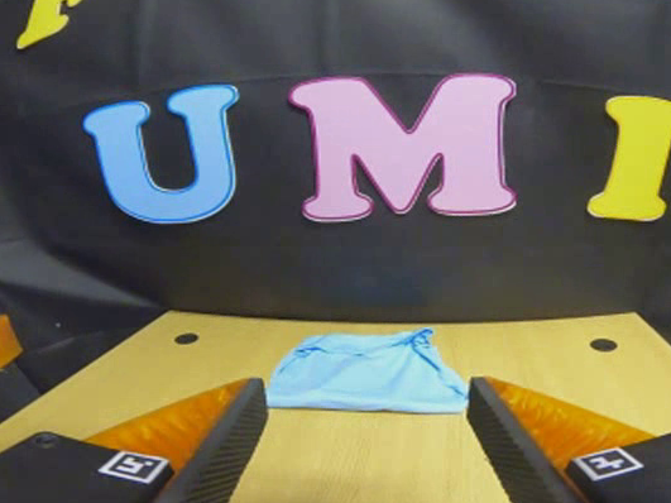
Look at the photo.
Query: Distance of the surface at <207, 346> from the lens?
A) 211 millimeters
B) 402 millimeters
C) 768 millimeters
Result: C
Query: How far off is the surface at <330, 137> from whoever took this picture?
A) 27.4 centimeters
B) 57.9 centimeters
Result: B
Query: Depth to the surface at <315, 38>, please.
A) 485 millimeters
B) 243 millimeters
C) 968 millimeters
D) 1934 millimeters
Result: A
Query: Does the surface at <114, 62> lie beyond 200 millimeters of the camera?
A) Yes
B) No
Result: A
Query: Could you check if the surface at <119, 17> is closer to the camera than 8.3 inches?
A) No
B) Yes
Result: A
